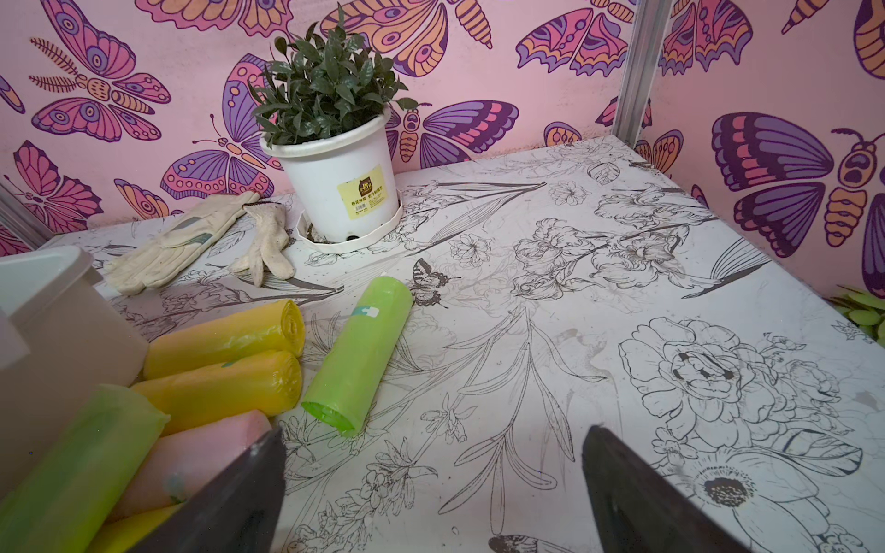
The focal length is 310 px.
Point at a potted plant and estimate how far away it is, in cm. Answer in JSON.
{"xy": [321, 112], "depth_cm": 33.9}
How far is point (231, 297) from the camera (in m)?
0.407
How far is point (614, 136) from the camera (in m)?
0.554
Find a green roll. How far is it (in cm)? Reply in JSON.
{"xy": [342, 388], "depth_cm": 23.9}
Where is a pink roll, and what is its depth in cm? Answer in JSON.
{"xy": [189, 455], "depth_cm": 21.9}
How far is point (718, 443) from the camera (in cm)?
21.3
